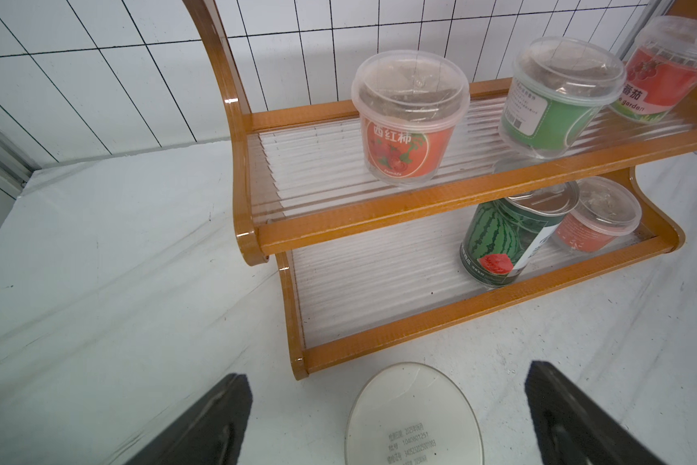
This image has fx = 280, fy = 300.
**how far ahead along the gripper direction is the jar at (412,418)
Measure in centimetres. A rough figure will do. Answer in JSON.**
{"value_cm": 4}

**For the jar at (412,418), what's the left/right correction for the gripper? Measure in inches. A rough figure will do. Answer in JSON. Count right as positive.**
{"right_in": 1}

